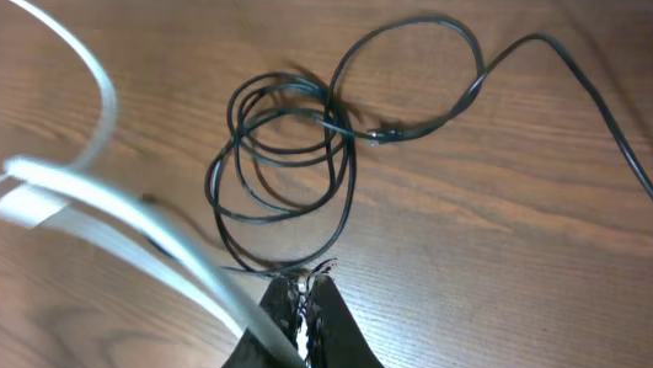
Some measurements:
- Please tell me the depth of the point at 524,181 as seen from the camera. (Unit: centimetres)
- about 33.0 cm
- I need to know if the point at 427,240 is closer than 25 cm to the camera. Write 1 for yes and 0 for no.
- 0
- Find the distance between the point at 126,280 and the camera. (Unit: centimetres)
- about 42.9 cm
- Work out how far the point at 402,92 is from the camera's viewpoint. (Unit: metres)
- about 0.359 m
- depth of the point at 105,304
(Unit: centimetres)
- about 43.5 cm
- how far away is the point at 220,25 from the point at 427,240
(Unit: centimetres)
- about 30.2 cm
